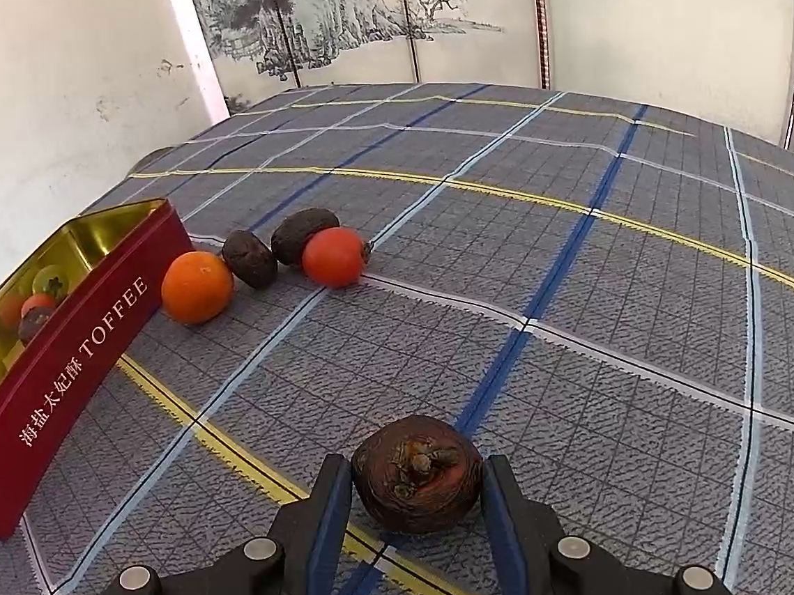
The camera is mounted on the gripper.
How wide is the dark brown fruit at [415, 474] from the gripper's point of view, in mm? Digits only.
34

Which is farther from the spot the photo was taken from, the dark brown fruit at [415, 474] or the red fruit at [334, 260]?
red fruit

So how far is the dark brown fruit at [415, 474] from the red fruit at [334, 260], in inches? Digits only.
4.8

